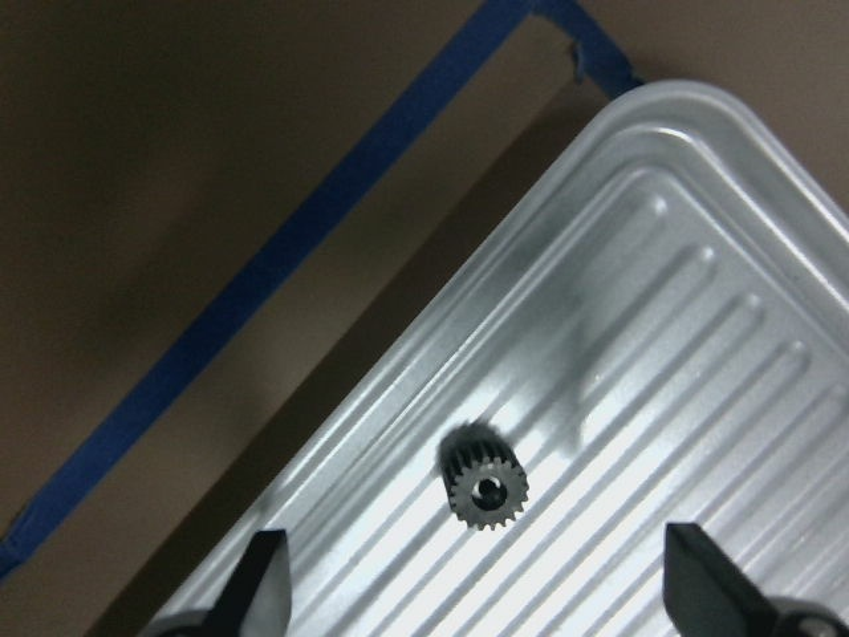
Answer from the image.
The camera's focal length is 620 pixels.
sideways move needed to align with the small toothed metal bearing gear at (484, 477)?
Right by 0.3 cm

